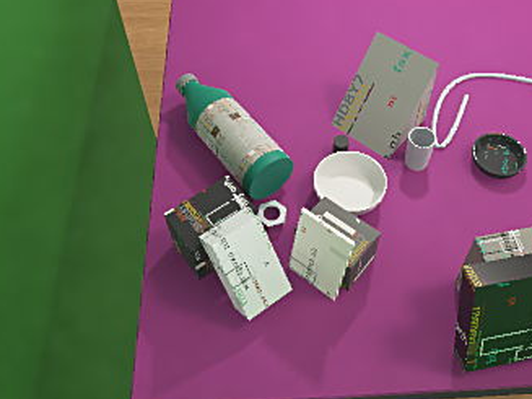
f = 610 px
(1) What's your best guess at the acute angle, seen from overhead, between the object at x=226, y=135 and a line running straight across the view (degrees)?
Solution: Approximately 54°
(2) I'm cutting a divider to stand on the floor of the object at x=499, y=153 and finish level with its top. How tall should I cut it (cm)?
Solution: Approximately 1.5cm
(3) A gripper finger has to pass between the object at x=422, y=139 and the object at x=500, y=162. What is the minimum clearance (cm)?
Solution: Approximately 5.3cm
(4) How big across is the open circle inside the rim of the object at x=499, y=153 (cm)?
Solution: Approximately 6.2cm
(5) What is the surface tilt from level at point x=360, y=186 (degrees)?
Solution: Approximately 1°
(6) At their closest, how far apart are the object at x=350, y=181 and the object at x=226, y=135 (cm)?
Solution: Approximately 2.7cm
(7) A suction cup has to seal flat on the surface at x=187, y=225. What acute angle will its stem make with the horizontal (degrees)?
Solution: Approximately 89°
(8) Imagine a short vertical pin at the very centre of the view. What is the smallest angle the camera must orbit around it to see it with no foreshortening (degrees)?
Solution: Approximately 57°
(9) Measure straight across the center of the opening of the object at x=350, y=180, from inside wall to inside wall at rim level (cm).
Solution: Approximately 8.5cm
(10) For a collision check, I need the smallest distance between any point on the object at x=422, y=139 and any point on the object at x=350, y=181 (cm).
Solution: Approximately 4.4cm
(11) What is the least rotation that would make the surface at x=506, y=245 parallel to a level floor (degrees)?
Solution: Approximately 0°
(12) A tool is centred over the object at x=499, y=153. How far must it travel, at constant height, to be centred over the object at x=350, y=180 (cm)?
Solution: Approximately 20.0cm
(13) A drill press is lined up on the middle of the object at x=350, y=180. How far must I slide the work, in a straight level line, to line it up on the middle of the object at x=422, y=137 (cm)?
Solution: Approximately 10.4cm
